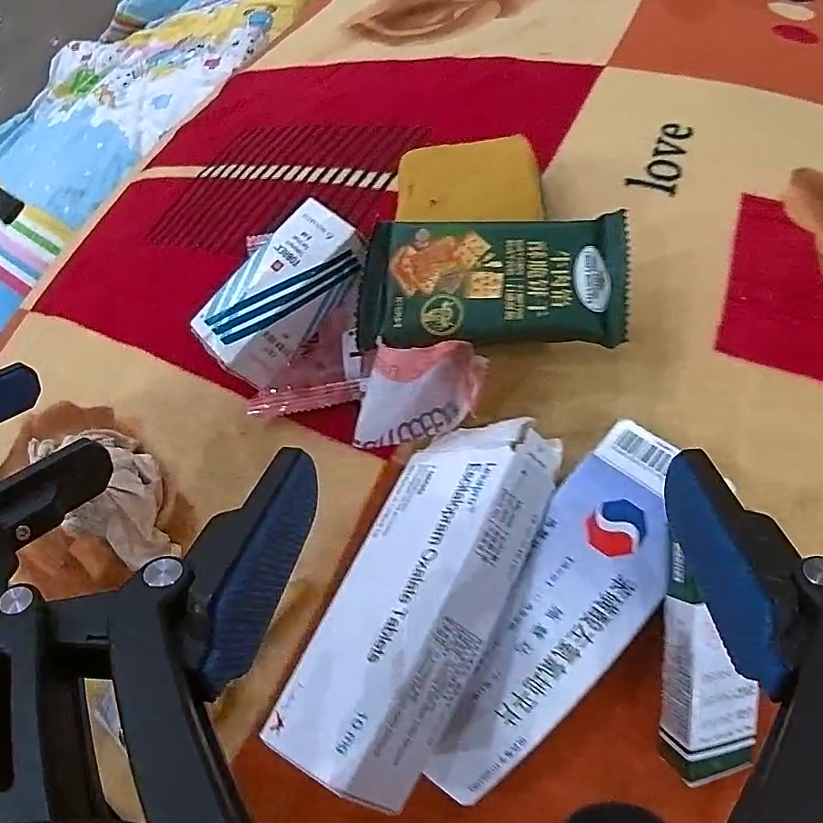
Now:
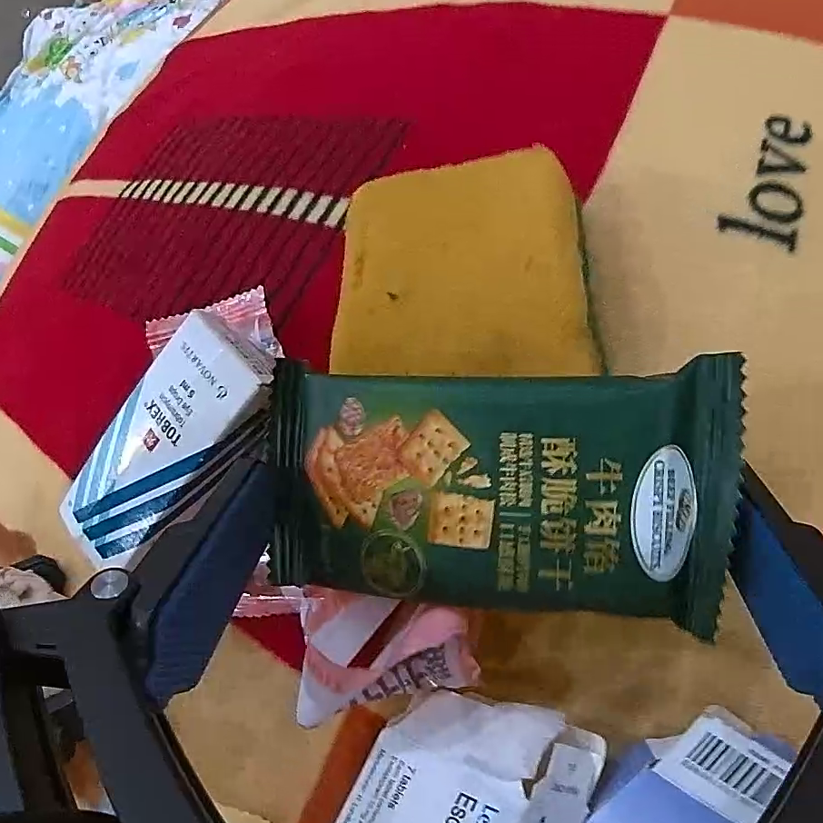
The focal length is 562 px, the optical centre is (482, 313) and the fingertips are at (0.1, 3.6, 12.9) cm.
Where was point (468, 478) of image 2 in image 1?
[489, 263]
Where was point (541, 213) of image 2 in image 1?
[522, 162]
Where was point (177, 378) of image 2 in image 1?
[298, 231]
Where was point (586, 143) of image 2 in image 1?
[546, 141]
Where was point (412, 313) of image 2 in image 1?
[446, 210]
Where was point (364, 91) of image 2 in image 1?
[396, 111]
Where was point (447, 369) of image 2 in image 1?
[475, 219]
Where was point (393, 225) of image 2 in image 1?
[431, 169]
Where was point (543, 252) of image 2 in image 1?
[523, 178]
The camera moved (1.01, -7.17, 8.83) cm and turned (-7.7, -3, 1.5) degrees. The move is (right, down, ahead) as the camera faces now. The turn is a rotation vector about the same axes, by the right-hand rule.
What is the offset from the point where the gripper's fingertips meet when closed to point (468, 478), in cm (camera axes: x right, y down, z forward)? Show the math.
In image 1: (489, 263)
Lens distortion: small
Without the rotation = (489, 263) rotated by (7.7, 3, -1.5) degrees = (517, 185)
Disparity in y = 185 - 478 = -293 px
Pixels from centre = 185 - 313 = -128 px
Depth = (focal length × move down - pixels from centre × move ahead) / disparity = (562 × (-7.17) - (-128) × 8.83) / (-293) = (-4029.54 - (-1130.24)) / (-293) = -2899.3 / (-293) = 9.9 cm
Right of the camera = (x - centre x) × depth / focal length = (468 - 482) × 9.9 / 562 = -0.2 cm
Down from the camera = (y - centre y) × depth / focal length = (478 - 313) × 9.9 / 562 = 2.9 cm
Offset = (right, down, depth) - fingertips = (-0.2, 2.9, 9.9) - (0.1, 3.6, 12.9) = (-0.3, -0.7, -3.0) cm
Between the fingers? maybe
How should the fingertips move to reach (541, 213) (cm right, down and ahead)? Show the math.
In image 1: (522, 162)
Lens distortion: small
Without the rotation = (522, 162) rotated by (7.7, 3, -1.5) degrees = (549, 75)
Disparity in y = 75 - 213 = -138 px
Pixels from centre = 75 - 313 = -238 px
Depth = (focal length × move down - pixels from centre × move ahead) / disparity = (562 × (-7.17) - (-238) × 8.83) / (-138) = (-4029.54 - (-2101.54)) / (-138) = -1928 / (-138) = 14.0 cm
Right of the camera = (x - centre x) × depth / focal length = (541 - 482) × 14.0 / 562 = 1.5 cm
Down from the camera = (y - centre y) × depth / focal length = (213 - 313) × 14.0 / 562 = -2.5 cm
Offset = (right, down, depth) - fingertips = (1.5, -2.5, 14.0) - (0.1, 3.6, 12.9) = (1.4, -6.1, 1.1) cm
Between the fingers? no
